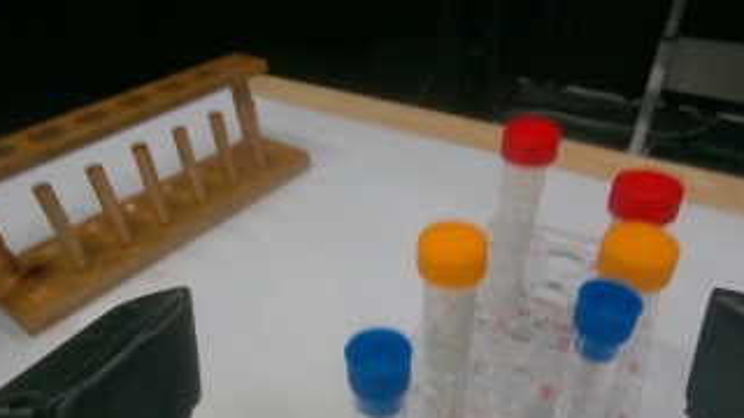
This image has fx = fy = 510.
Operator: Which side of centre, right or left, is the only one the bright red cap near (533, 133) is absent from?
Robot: left
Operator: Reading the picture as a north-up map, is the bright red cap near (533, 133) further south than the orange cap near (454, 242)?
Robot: no
